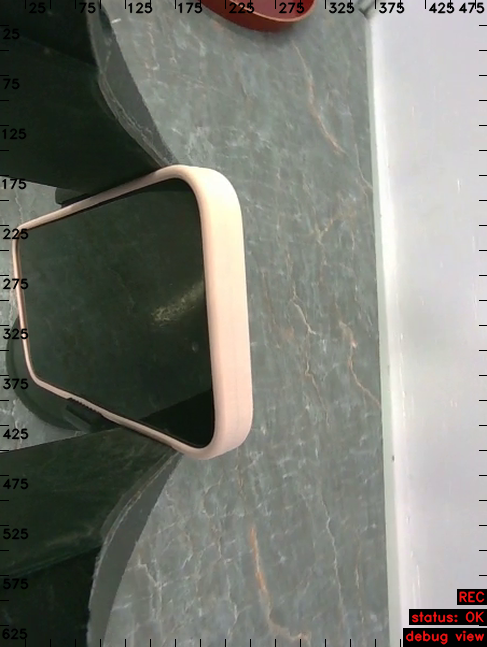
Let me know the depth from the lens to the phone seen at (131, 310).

The phone seen at (131, 310) sits about 4.9 in away.

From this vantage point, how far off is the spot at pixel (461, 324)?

18.1 in.

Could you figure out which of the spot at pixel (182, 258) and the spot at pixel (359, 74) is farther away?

That would be the spot at pixel (359, 74).

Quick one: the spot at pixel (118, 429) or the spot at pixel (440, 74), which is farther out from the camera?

It's the spot at pixel (440, 74).

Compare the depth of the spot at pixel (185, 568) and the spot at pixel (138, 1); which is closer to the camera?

The spot at pixel (185, 568), it seems.

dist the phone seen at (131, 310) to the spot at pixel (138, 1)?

About 18.6 in, straight-line.

